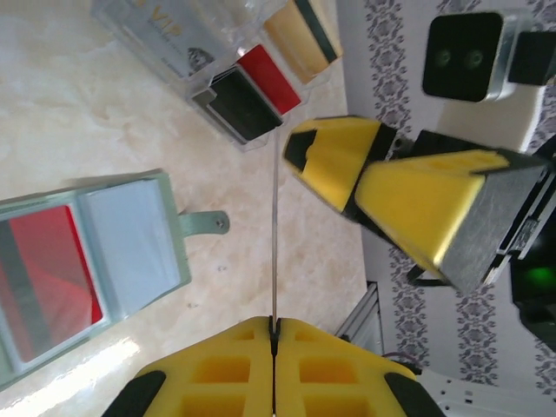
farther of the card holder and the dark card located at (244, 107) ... The dark card
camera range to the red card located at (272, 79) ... 340mm
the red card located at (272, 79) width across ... 27mm
